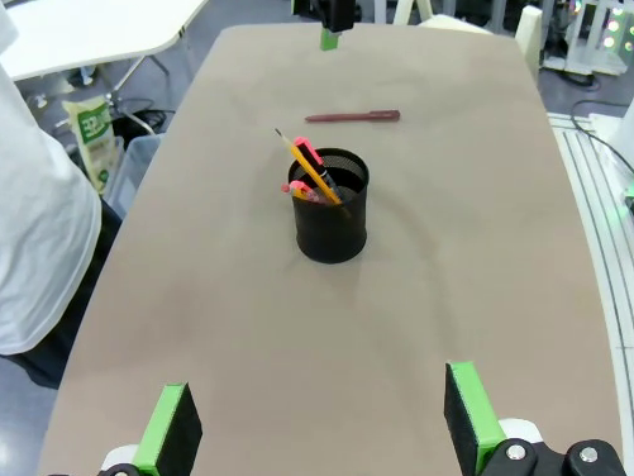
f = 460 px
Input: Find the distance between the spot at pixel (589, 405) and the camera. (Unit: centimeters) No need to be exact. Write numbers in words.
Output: thirty-nine centimetres
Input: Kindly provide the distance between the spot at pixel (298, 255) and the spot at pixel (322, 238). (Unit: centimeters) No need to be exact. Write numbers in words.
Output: six centimetres
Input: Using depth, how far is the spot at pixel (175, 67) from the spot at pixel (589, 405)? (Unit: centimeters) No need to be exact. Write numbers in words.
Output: two hundred eighty-three centimetres
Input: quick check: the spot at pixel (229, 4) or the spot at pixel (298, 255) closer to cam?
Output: the spot at pixel (298, 255)
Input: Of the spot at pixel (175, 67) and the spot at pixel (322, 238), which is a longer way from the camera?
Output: the spot at pixel (175, 67)
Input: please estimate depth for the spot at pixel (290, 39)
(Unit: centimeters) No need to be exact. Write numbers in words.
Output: eighty-three centimetres
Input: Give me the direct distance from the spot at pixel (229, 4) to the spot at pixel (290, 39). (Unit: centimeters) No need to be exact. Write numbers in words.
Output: two hundred seventy-eight centimetres
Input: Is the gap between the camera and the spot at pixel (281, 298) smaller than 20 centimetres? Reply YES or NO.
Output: NO
